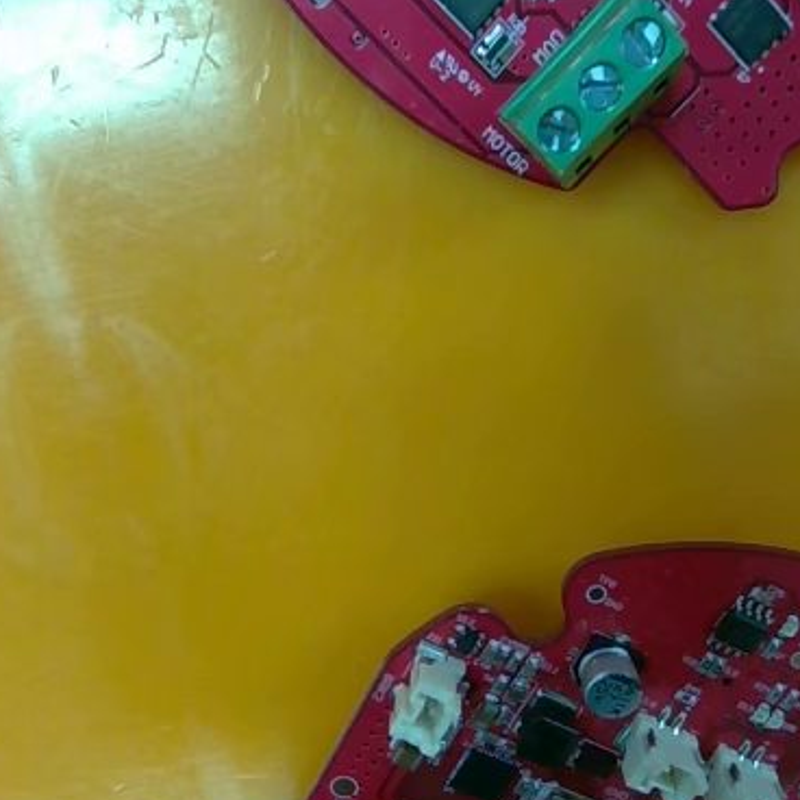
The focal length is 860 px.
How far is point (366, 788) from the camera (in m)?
0.105
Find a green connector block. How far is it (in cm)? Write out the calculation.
Pixel: (614, 66)
Edge pixels: (558, 45), (635, 120)
Size in the image = sqrt((635 - 558)**2 + (120 - 45)**2) = 107 px
True size ~ 1.0 cm
Depth = focal length * true size / size in the image = 860 * 1.0 / 107 = 8.0 cm
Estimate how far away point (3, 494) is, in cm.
9.9
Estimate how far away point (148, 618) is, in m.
0.105
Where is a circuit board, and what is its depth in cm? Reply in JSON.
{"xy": [777, 738], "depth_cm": 9.9}
